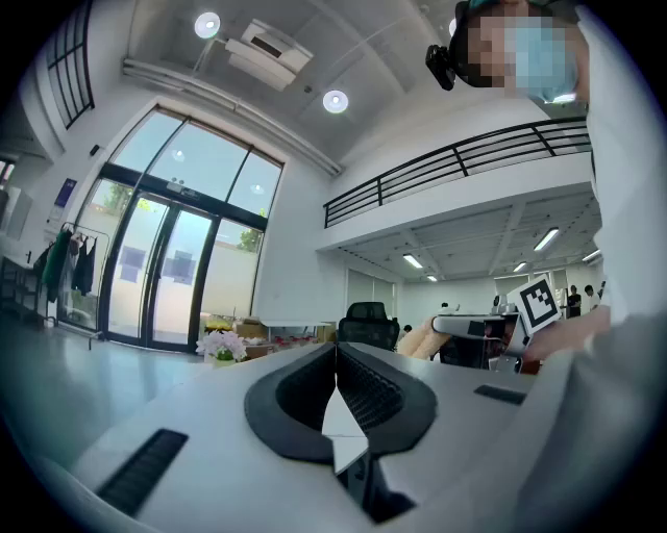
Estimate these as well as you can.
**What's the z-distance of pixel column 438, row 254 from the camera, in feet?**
12.1 feet.

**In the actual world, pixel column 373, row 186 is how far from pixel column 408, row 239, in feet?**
4.1 feet.

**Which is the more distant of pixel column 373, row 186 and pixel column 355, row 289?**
Pixel column 355, row 289.

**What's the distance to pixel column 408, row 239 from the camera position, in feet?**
9.2 feet.

